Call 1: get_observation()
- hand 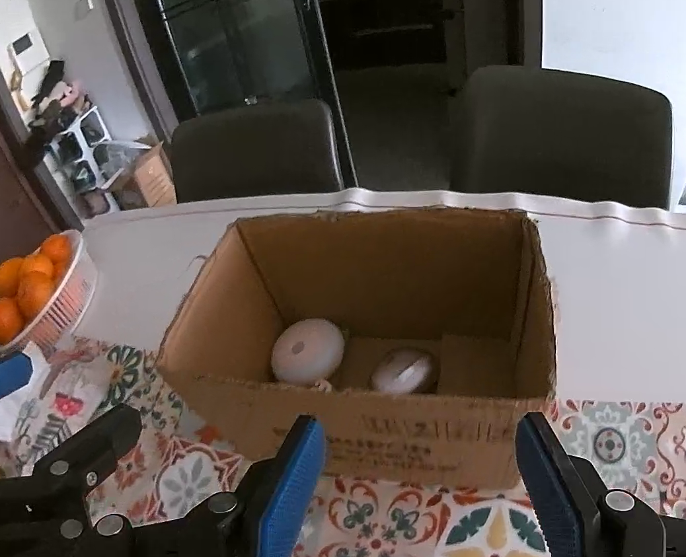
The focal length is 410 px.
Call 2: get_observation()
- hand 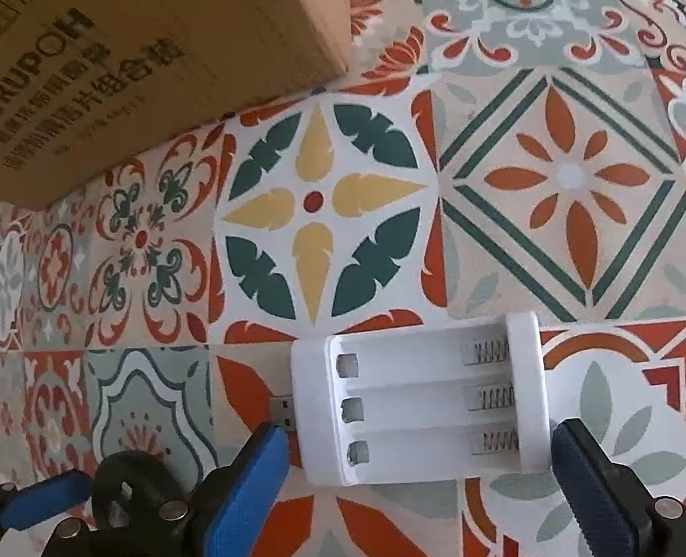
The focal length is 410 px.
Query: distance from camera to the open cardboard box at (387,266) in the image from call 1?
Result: It's about 313mm away.
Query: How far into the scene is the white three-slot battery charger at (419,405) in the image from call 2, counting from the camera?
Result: It's roughly 112mm from the lens.
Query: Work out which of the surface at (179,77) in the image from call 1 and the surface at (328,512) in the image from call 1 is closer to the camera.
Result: The surface at (328,512) in the image from call 1, by the look of it.
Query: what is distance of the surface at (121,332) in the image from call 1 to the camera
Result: It's roughly 506mm from the lens.
